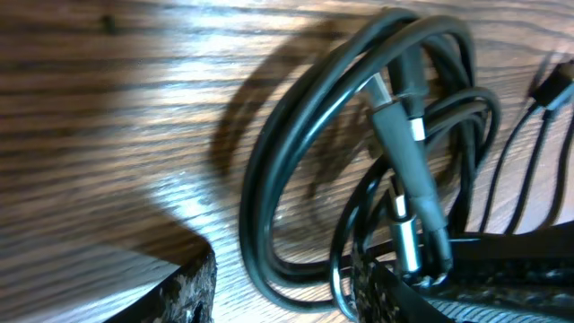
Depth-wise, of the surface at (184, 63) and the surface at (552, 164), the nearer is the surface at (184, 63).
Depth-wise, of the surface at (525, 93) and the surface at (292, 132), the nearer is the surface at (292, 132).
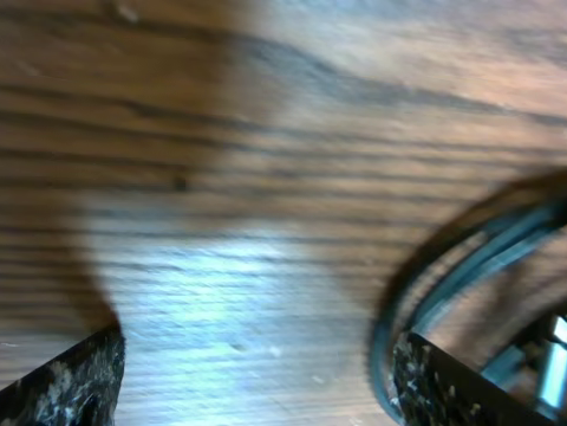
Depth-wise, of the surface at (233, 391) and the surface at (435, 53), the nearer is the surface at (435, 53).
